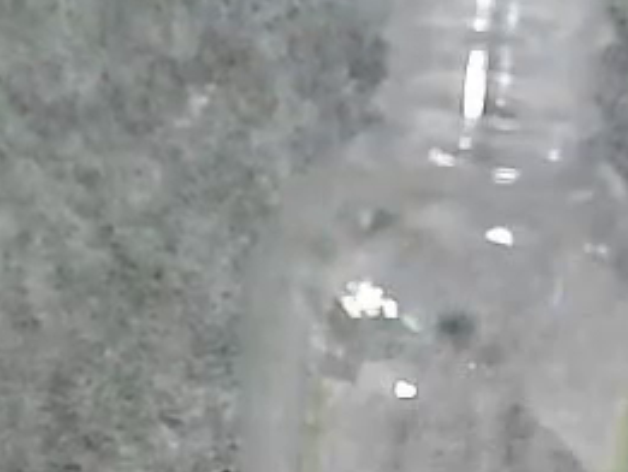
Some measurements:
Tell me the distance between the camera and the surface at (87, 280).
14.2 centimeters

Tell me the distance between the camera and the surface at (251, 133).
13.7 centimeters

Tell me the distance between the camera and the surface at (152, 369).
14.6 centimeters

Tell me the distance between the camera and the surface at (441, 415).
13.4 centimeters

Tell me the distance between the camera and the surface at (617, 124).
13.8 centimeters

